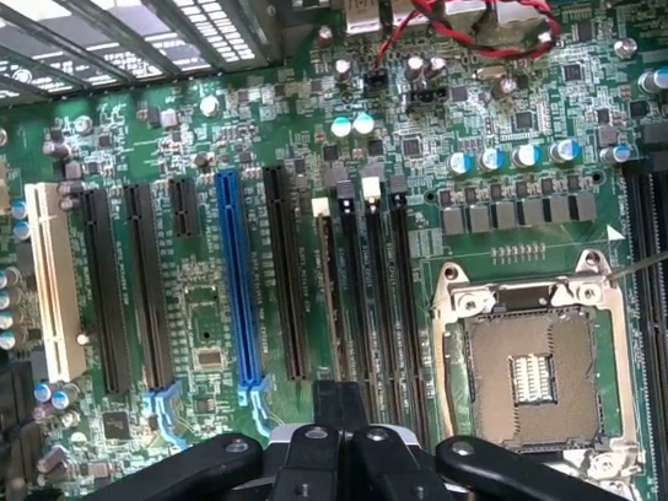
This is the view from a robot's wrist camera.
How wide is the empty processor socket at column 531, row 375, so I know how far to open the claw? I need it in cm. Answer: Roughly 4.7 centimeters
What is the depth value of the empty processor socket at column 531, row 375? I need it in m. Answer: Roughly 0.199 meters
